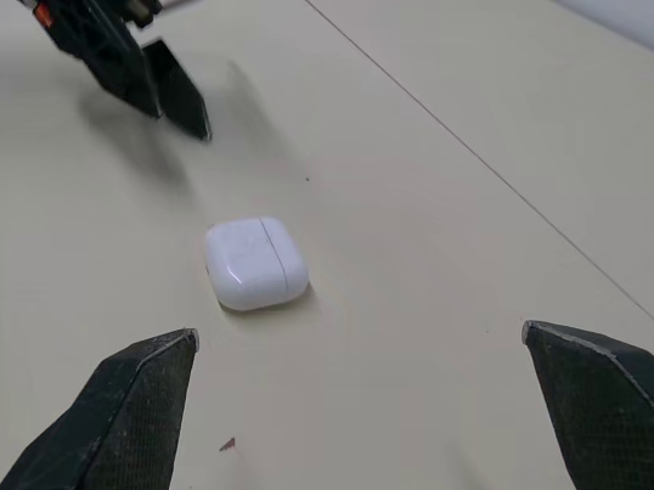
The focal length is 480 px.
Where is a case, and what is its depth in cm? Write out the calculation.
Pixel: (254, 262)
Opposite edges: (208, 274), (299, 251)
Size in pixels = √((299 - 208)² + (274 - 251)²) = 94 px
Actual size ≈ 4.5 cm
Depth = focal length · actual size / size in pixels = 480 · 4.5 / 94 = 23.0 cm
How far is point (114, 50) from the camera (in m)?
0.253
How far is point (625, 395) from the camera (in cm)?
6.9
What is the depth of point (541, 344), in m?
0.097
